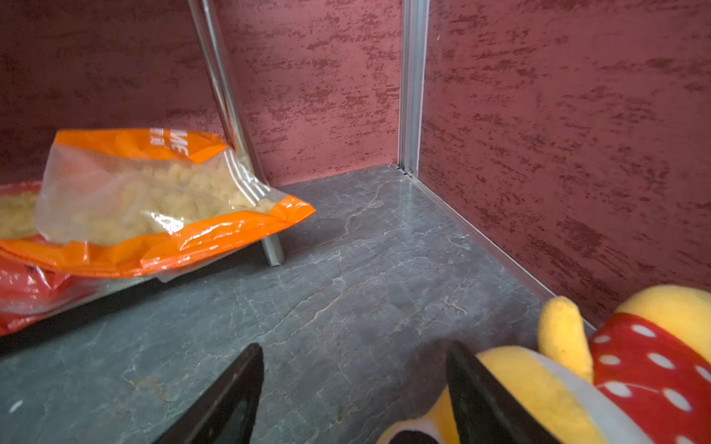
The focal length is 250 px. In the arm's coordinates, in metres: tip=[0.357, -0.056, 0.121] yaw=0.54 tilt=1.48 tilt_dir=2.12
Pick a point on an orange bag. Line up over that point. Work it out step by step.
Orange bag: pixel (154, 199)
Spot straight below the gripper: below the picture
Gap right in the picture ≈ -0.153 m
Gap up in the picture ≈ 0.124 m
Picture right, in the arm's axes = (cos(yaw), sin(yaw)) = (cos(0.54), sin(0.54)) = (0.858, 0.514)
Picture up, in the arm's axes = (-sin(yaw), cos(yaw)) = (-0.514, 0.858)
Move = gap right · picture right + gap up · picture up = -0.153 · (0.858, 0.514) + 0.124 · (-0.514, 0.858) = (-0.195, 0.028) m
Target = tip + move = (0.357, -0.056) + (-0.195, 0.028) = (0.162, -0.028) m
Length of the move = √((-0.195)² + 0.028²) = 0.197 m
Lined up to begin with (within 0.02 m)? 0.197 ≥ 0.02, so no
